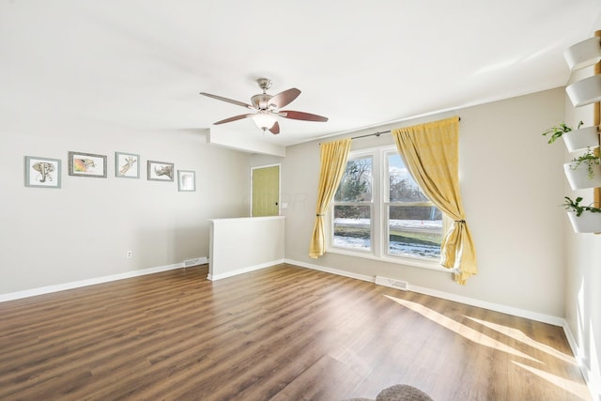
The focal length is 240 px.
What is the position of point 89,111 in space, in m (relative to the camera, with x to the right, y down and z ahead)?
(-2.94, -1.24, 3.37)

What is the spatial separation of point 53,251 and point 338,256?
449cm

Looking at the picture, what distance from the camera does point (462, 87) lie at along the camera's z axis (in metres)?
2.68

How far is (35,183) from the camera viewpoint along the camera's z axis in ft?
11.4

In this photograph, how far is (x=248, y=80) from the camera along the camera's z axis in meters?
2.49

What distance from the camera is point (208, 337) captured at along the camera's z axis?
2367 millimetres

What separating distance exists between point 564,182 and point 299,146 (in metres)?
3.94

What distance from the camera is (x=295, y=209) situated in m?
5.19

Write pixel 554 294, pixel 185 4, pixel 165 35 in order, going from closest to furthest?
pixel 185 4, pixel 165 35, pixel 554 294

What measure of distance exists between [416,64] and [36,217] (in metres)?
5.26

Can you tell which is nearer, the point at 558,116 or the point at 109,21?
the point at 109,21

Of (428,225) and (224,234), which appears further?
(224,234)

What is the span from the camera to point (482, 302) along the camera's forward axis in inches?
120

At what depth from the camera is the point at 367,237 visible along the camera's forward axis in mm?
4219

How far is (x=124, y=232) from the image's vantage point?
4254mm

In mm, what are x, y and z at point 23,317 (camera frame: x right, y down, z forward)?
(-3160, 1341, 2764)

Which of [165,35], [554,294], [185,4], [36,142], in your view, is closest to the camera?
[185,4]

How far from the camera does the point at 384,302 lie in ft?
10.5

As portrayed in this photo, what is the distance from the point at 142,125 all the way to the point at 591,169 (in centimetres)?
516

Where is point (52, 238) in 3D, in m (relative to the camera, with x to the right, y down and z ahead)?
(-3.69, 0.56, 3.60)

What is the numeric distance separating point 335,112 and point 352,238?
222 centimetres

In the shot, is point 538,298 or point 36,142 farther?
point 36,142

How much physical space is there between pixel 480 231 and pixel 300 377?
278 cm
